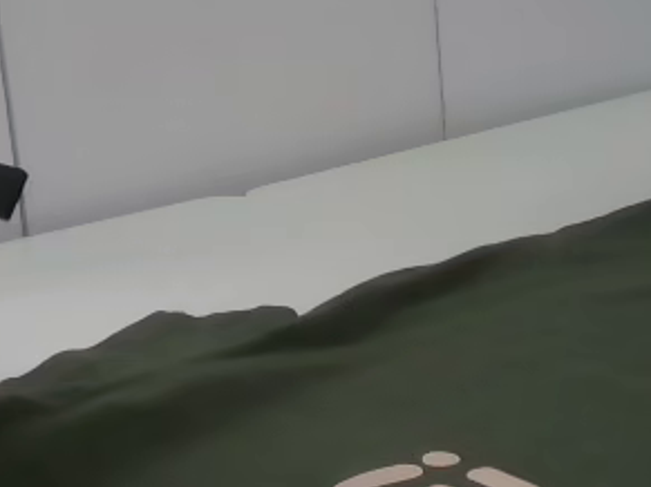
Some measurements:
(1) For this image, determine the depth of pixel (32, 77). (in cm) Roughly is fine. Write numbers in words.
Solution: Ninety-four centimetres
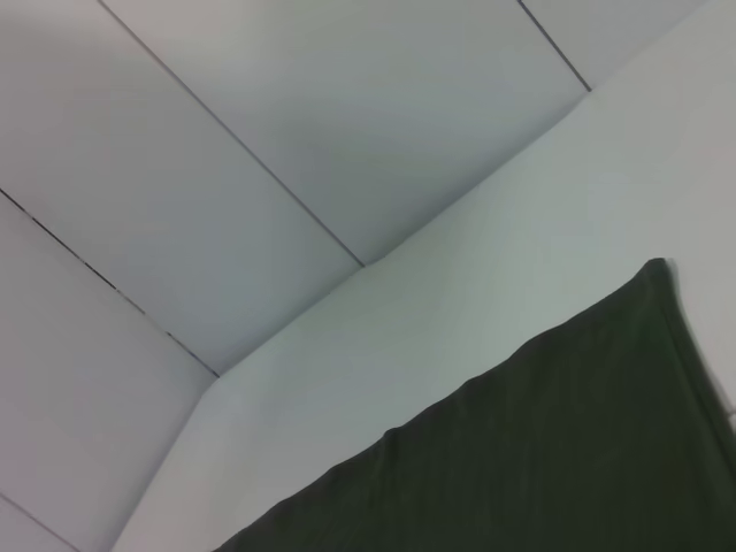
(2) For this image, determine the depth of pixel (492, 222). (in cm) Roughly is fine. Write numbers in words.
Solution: Seventy-eight centimetres
